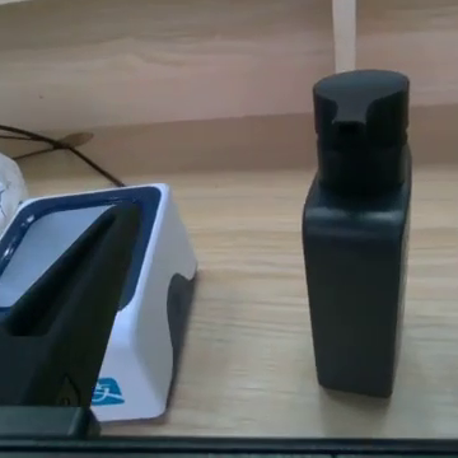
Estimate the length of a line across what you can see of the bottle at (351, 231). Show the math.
Actual size ≈ 3.4 cm
Opposite edges: (301, 228), (408, 236)
Size in pixels = √((408 - 301)² + (236 - 228)²) = 107 px
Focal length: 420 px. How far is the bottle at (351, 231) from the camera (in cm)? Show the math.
Distance from the camera = focal length × actual size / size in pixels = 420 × 3.4 / 107 = 13.3 cm
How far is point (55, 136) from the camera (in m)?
0.529
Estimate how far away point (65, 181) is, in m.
0.428
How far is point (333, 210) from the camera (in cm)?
13.9
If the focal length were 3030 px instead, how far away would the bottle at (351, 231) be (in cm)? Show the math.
Distance from the camera = focal length × actual size / size in pixels = 3030 × 3.4 / 107 = 96.3 cm
